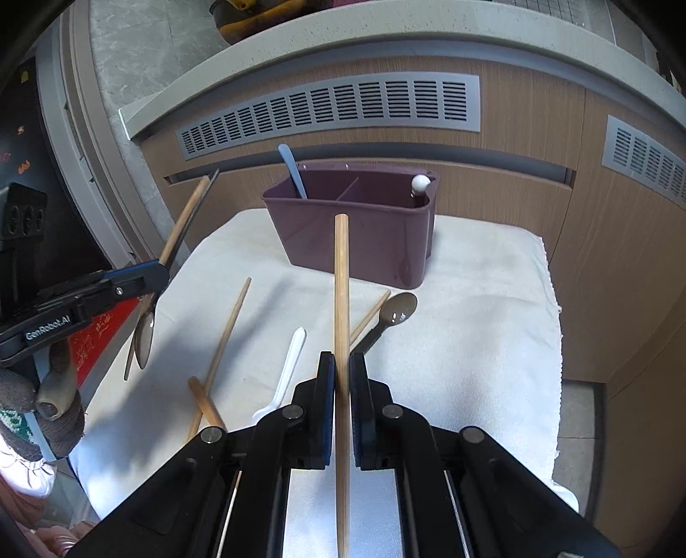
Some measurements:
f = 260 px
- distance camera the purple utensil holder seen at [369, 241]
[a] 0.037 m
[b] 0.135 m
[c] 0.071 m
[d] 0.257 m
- [d]
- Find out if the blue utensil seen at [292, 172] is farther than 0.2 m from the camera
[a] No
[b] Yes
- [b]
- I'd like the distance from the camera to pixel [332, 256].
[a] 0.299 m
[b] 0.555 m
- [a]
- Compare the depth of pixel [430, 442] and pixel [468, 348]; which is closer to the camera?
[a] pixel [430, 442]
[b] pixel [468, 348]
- [a]
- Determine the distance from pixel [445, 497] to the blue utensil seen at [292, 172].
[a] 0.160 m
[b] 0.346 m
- [b]
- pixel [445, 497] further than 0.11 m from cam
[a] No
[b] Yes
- [a]
